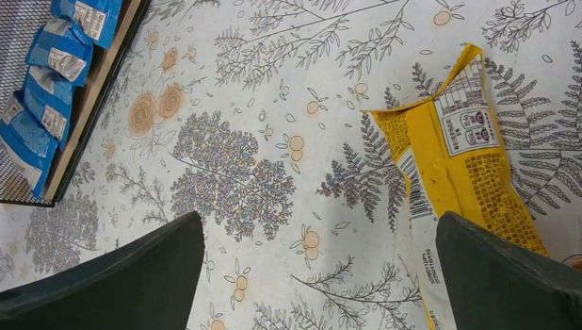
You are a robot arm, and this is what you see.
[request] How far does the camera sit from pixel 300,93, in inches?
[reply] 10.1 inches.
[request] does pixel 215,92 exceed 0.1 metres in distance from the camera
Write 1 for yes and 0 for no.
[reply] 1
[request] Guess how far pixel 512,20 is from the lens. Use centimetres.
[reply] 18.4 centimetres.
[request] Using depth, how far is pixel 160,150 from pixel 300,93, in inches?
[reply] 5.6 inches.
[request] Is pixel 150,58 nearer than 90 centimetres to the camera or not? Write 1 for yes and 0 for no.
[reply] 1
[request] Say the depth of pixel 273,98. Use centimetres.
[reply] 27.1 centimetres.
